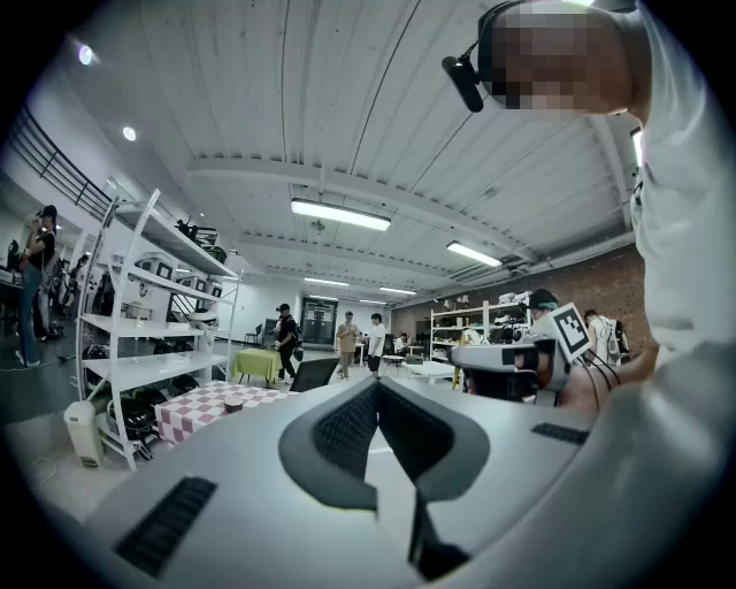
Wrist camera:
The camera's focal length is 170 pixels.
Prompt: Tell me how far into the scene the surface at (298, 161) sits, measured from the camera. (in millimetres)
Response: About 1498 mm.

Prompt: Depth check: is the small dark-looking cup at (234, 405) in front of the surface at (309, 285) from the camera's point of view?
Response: Yes.

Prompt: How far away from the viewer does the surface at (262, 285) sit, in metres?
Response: About 5.410 m.

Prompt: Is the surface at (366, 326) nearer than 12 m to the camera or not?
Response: Yes.

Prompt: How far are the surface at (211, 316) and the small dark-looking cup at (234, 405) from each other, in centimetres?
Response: About 195.4 cm.

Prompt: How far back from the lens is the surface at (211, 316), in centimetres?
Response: About 171.8 cm.

